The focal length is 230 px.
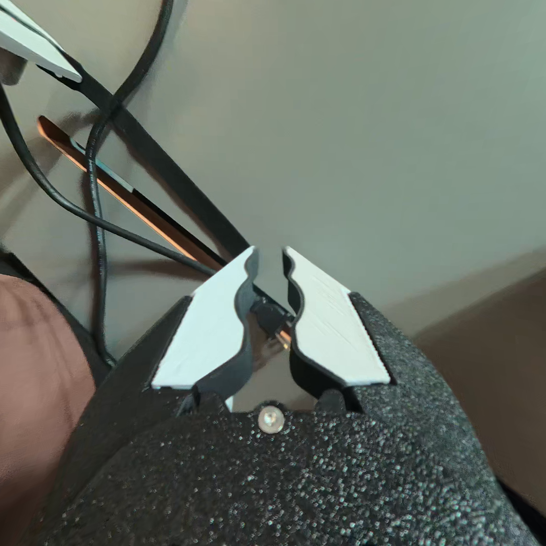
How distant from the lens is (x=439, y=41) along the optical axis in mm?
126

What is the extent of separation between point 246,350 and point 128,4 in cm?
29.7

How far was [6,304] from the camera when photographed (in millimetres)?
232

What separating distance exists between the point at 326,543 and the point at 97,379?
28.7 cm

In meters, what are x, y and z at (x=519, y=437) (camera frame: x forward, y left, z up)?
(0.136, -0.146, -0.097)

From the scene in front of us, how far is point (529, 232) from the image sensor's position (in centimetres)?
12.3

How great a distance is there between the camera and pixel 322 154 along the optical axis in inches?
6.08

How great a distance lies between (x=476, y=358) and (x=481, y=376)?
1.1cm

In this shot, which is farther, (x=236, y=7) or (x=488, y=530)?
(x=236, y=7)

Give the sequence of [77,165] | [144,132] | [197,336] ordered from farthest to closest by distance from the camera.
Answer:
[77,165] > [144,132] > [197,336]

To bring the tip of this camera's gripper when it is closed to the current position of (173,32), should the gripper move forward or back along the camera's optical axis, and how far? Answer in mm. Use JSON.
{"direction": "forward", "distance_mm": 27}

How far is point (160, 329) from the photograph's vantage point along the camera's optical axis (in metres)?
0.08

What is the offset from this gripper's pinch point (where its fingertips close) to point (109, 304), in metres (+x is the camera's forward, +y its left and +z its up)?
(0.094, 0.175, -0.048)

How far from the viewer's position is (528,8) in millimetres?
113

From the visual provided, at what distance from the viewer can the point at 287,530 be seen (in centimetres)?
3.8

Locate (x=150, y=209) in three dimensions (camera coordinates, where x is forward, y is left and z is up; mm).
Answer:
(221, 118, 61)

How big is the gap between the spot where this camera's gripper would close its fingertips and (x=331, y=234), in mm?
43

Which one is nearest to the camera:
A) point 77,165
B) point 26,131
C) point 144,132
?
point 144,132

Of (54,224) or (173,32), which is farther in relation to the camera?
(54,224)

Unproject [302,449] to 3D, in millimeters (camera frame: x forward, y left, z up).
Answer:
(47, -6, -36)

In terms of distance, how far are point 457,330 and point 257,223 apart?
0.490 feet

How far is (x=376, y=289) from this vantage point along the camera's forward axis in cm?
15.3

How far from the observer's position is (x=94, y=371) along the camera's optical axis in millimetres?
241

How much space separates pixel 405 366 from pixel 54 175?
1.177 ft

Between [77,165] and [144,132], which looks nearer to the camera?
[144,132]

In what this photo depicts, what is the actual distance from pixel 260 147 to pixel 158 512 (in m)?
0.19

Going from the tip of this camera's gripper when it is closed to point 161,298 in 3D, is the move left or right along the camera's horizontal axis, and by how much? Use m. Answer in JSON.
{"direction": "left", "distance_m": 0.106}
